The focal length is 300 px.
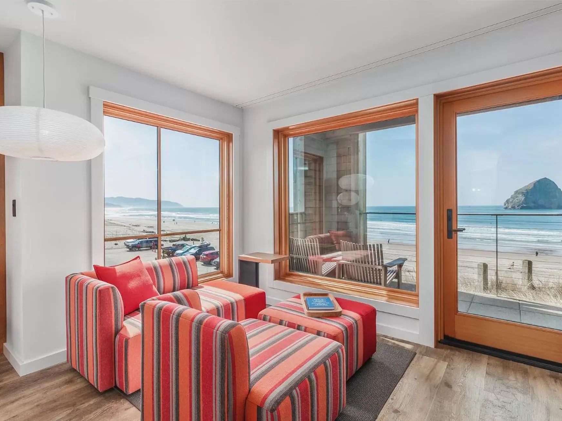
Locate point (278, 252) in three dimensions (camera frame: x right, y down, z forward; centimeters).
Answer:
(-3, 53, 387)

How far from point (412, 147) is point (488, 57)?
89 cm

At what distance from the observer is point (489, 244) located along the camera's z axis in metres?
2.64

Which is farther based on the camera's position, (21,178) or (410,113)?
(410,113)

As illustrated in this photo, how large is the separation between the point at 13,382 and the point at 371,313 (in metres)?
2.67

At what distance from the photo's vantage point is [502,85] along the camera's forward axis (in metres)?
2.49

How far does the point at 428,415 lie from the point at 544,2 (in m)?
2.76

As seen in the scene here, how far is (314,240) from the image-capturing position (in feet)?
12.1

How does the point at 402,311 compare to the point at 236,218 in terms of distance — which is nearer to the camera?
the point at 402,311

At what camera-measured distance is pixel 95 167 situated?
2617 millimetres

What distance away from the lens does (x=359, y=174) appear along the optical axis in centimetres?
330

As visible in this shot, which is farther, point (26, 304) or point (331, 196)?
point (331, 196)

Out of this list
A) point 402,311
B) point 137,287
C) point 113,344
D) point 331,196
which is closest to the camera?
point 113,344

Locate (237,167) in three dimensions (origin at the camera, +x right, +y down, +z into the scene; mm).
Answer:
(-580, -571, 4045)

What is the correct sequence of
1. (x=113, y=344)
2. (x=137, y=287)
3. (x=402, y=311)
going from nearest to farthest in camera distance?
(x=113, y=344)
(x=137, y=287)
(x=402, y=311)

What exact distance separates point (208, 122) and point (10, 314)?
264cm

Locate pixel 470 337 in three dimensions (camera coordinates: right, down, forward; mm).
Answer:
(1652, 1114, 2695)

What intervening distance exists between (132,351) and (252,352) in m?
0.84

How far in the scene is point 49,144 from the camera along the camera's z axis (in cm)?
167

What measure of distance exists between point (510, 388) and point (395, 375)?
0.73m

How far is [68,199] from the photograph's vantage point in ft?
8.09

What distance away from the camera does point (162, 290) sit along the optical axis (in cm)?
273

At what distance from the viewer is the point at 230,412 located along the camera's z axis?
124cm
